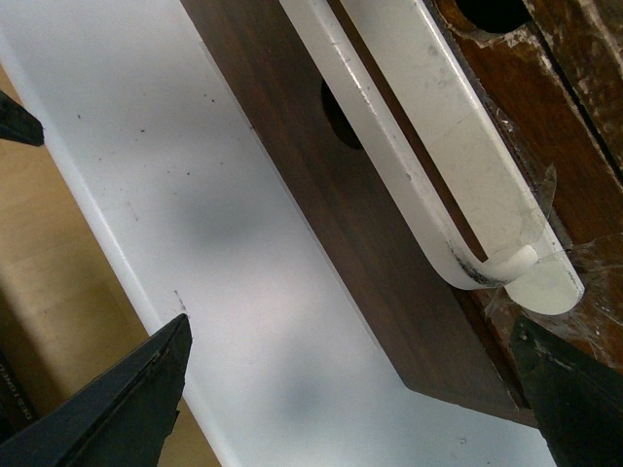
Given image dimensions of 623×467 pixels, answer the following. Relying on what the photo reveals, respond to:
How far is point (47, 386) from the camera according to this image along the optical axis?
0.825 meters

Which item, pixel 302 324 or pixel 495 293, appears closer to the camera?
pixel 495 293

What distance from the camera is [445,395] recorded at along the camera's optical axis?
0.231 m

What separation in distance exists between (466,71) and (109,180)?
8.51 inches

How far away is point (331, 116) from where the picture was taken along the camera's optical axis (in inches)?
7.48

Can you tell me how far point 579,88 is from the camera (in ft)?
0.330

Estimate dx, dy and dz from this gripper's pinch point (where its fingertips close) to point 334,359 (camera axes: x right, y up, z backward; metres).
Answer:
(0.008, -0.061, -0.167)

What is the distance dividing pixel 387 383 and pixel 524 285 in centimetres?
16.3

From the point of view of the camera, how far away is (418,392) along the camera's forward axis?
0.925ft

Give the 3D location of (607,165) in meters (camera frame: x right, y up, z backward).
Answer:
(0.080, 0.020, -0.104)

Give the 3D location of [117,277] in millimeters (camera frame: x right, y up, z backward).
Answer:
(-126, -26, -250)

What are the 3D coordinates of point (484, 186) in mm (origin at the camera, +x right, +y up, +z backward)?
(59, 18, -132)

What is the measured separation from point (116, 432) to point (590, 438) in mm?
90

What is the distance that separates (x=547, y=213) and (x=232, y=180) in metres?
0.200

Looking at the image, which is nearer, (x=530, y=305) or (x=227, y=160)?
(x=530, y=305)

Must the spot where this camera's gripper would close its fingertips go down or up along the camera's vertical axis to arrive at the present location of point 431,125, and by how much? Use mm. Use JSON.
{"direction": "up", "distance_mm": 62}

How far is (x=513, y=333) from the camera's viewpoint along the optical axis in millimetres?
101

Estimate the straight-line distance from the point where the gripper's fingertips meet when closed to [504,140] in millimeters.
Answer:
79

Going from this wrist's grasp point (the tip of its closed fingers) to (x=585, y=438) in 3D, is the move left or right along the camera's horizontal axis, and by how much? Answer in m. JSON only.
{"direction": "right", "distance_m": 0.047}

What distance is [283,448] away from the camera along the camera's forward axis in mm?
245

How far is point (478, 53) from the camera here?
0.387ft

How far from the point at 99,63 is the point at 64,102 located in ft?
0.119

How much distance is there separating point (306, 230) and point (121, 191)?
0.124 meters

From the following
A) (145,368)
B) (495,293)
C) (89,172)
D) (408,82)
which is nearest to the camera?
(145,368)

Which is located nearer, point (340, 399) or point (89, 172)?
point (89, 172)

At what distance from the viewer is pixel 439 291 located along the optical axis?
18.2cm

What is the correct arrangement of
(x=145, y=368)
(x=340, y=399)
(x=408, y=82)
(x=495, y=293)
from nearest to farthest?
(x=145, y=368), (x=408, y=82), (x=495, y=293), (x=340, y=399)
